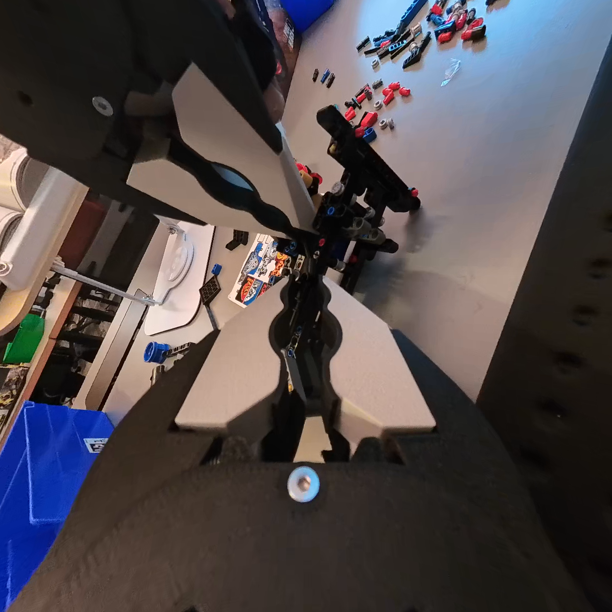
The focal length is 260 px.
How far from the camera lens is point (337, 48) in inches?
13.34

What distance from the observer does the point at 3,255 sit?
0.248 meters

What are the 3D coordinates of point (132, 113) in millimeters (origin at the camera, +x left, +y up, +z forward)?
(72, 79, 106)

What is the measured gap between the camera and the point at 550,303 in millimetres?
116

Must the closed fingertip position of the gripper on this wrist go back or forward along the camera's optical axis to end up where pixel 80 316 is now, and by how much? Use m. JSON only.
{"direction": "forward", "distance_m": 1.636}

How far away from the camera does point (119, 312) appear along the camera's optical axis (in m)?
0.578

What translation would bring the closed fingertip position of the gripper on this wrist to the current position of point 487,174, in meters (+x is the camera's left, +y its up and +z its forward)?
(-0.120, 0.071, 0.018)

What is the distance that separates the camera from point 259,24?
0.096 meters

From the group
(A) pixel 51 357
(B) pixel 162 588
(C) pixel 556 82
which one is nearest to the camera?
(B) pixel 162 588

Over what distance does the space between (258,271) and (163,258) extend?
0.301 meters

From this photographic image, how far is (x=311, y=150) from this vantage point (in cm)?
30.5

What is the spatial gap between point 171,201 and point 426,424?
0.464ft

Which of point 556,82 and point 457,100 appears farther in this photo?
point 457,100

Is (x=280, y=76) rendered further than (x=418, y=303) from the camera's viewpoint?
Yes

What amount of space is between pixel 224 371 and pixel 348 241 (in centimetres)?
11.5

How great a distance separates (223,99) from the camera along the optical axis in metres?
0.092

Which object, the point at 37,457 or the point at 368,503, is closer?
the point at 368,503

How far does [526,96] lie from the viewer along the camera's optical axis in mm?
169

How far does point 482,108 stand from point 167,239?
53.9 centimetres

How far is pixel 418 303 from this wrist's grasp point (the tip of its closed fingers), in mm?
78

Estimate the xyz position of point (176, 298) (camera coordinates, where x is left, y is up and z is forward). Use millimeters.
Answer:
(202, 12, 400)

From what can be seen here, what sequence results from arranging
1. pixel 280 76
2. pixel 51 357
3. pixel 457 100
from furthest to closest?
1. pixel 51 357
2. pixel 280 76
3. pixel 457 100

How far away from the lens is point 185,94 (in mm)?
90

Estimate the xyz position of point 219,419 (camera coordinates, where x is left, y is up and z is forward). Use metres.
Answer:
(0.022, -0.029, 0.065)

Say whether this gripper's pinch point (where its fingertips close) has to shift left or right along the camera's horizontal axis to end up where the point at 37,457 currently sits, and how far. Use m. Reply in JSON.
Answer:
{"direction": "left", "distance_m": 0.280}

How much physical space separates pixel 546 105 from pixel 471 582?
0.241 m

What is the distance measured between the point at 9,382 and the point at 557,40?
219.7 centimetres
